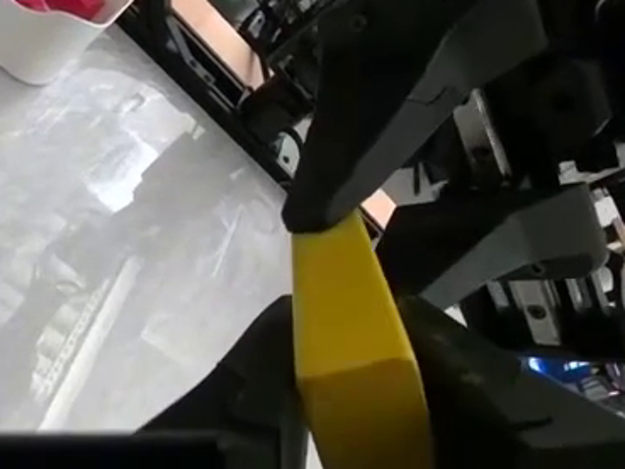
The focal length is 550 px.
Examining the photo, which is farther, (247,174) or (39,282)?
(247,174)

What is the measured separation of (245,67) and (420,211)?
53.5 centimetres

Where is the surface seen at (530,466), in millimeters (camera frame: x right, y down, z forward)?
(22, 23, 56)

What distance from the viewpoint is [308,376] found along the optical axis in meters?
0.075

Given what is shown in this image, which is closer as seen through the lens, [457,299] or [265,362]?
[265,362]

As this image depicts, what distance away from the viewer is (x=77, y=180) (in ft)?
1.314

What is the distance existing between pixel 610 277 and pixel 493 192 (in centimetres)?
4.7

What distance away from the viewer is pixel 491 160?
17.4 centimetres

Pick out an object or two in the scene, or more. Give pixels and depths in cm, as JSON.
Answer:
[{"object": "bar", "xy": [345, 325], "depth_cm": 8.3}]

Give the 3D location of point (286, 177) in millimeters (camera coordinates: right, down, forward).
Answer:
(-30, -63, 616)

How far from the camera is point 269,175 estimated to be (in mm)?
614

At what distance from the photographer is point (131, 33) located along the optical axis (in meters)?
0.523

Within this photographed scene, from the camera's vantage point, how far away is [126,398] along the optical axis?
1.154 ft

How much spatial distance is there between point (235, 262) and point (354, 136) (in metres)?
0.385

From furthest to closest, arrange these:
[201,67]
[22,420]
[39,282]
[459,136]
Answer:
1. [201,67]
2. [39,282]
3. [22,420]
4. [459,136]

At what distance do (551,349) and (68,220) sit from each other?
0.317 m

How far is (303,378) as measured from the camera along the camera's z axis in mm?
75

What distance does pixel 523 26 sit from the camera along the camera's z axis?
0.445ft
